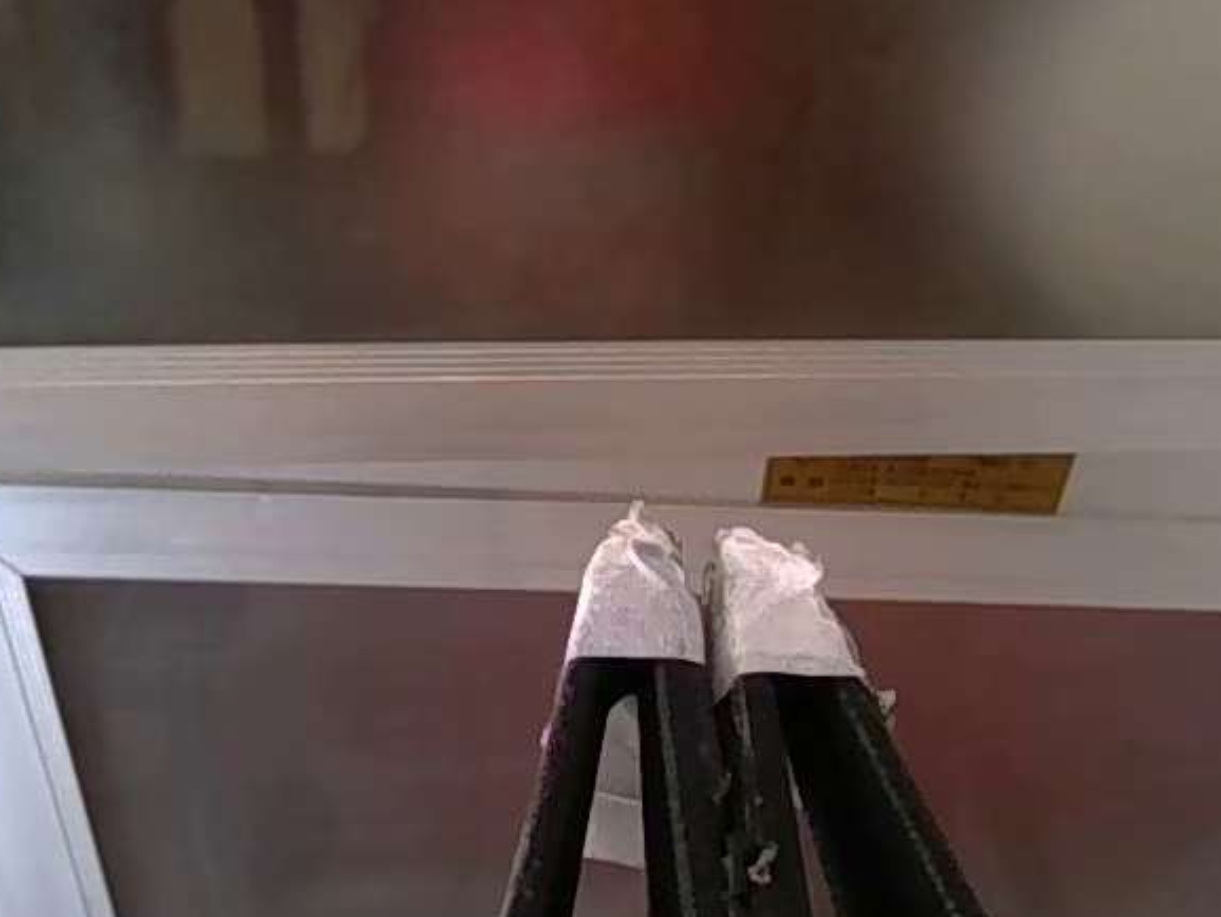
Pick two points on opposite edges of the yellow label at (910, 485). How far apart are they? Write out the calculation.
Real size: about 8.8 cm
Edge pixels: (761, 487), (1067, 484)
Size in the image = sqrt((1067 - 761)^2 + (487 - 484)^2) = 306 px
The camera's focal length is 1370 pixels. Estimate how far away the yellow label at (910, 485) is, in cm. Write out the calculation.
Depth = focal length * real size / size in the image = 1370 * 8.8 / 306 = 39.4 cm
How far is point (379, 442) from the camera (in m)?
0.379
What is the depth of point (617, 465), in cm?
38.3
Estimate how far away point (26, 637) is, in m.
0.425
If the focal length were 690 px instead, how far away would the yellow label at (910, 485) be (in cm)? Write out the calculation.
Depth = focal length * real size / size in the image = 690 * 8.8 / 306 = 19.8 cm
